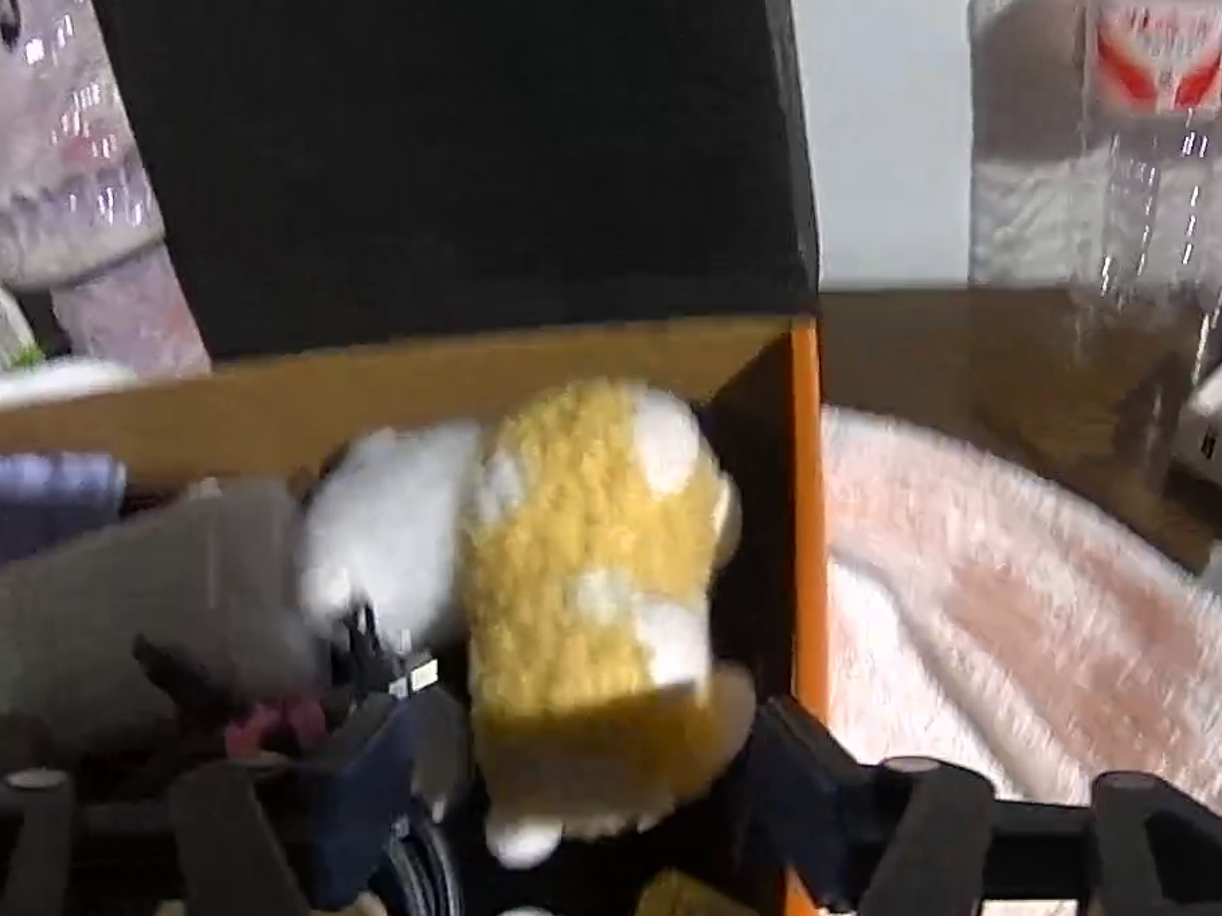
What's the camera depth reading for the yellow knitted toy?
A) 20.1 cm
B) 31.1 cm
C) 74.7 cm
D) 48.2 cm
Answer:
A) 20.1 cm
The yellow knitted toy — real length?
A) 9.4 cm
B) 5.5 cm
Answer:
A) 9.4 cm
Find the true width of the yellow knitted toy.
A) 4.8 cm
B) 29.2 cm
C) 8.8 cm
D) 16.0 cm
Answer:
A) 4.8 cm
In this picture, how far from the camera is the white cloth at (1011, 637)?
A) 33.5 cm
B) 23.6 cm
C) 16.6 cm
D) 11.7 cm
Answer:
B) 23.6 cm
what is distance between the white cloth at (1011, 637) and the yellow knitted toy at (600, 516)
A) 23.6 cm
B) 11.6 cm
Answer:
B) 11.6 cm
